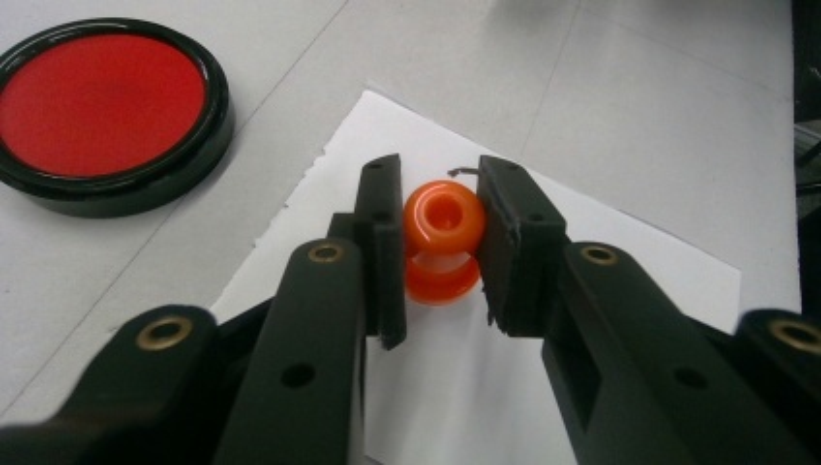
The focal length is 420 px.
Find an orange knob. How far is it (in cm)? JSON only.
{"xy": [442, 217], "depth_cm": 10.4}
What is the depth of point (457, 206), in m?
0.101
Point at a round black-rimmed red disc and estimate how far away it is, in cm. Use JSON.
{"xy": [119, 117], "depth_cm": 12.4}
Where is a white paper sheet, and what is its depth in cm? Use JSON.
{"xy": [459, 402], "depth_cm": 11.4}
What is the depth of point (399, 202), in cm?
8.6
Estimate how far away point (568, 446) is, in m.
0.113
